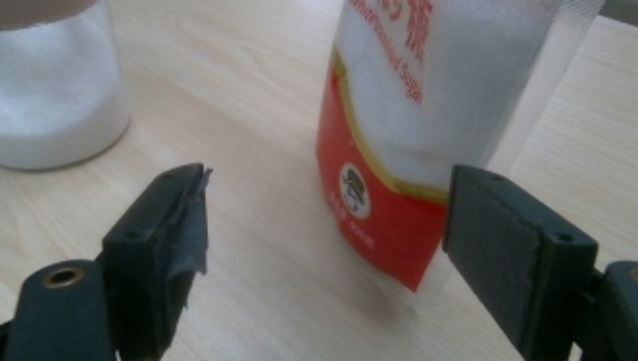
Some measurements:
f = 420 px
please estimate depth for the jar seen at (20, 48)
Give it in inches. Maybe 6.1 inches.
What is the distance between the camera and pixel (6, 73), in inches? I'd say 6.3 inches.
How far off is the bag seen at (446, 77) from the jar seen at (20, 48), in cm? They're about 16.0 centimeters apart.
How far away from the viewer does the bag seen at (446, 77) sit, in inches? It's roughly 4.4 inches from the lens.
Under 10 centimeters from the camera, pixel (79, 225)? no
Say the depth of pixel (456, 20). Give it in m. Maybe 0.102 meters.
